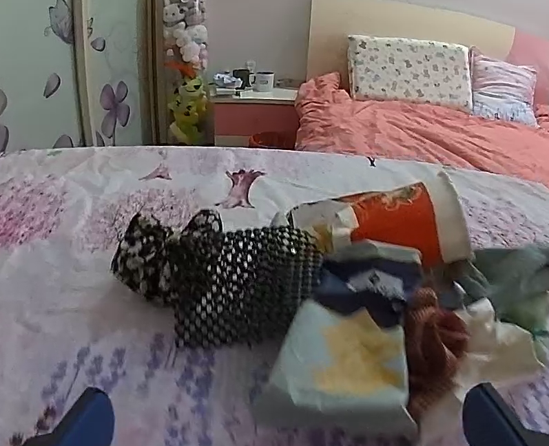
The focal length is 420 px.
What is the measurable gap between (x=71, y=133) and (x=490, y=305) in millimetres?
1648

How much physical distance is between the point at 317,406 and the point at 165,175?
377mm

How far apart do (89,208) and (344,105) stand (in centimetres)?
154.2

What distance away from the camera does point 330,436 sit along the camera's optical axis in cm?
19.3

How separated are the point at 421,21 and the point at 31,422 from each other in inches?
94.16

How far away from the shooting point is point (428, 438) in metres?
0.171

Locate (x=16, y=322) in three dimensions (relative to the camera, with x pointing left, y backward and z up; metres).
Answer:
(0.181, -0.250, -0.063)

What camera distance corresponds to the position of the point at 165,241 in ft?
0.892

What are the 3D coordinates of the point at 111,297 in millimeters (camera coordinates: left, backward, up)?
(115, -281, -50)

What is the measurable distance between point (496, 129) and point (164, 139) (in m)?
1.814

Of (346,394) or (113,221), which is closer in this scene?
(346,394)

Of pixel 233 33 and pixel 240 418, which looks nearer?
pixel 240 418

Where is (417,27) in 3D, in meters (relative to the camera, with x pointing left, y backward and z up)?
(-0.753, -2.039, 1.081)

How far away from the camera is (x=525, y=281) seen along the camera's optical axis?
230mm

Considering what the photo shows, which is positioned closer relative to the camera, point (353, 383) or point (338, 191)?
point (353, 383)

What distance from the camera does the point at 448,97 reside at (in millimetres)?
1987

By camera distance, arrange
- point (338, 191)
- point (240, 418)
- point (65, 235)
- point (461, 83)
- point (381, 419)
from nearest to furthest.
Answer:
1. point (381, 419)
2. point (240, 418)
3. point (65, 235)
4. point (338, 191)
5. point (461, 83)

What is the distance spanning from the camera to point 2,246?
1.091 ft

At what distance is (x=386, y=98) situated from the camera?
198.2 cm

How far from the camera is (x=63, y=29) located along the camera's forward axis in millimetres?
1324

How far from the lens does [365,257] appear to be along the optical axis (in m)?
0.213

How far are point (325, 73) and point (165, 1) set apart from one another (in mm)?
937

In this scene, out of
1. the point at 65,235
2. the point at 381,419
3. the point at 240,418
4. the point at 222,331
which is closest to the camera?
the point at 381,419
